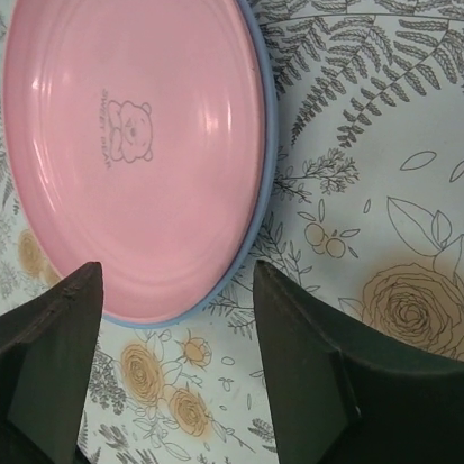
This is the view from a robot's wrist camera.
Question: Depth of the light blue plate @ (266, 72) from the viewer, in cm?
Answer: 15.9 centimetres

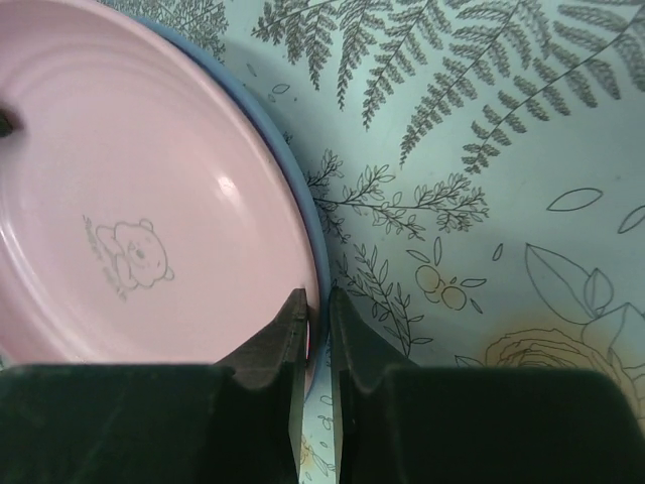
Question: Depth of the pink plate @ (155, 244) from the viewer, in cm?
Answer: 17.7 centimetres

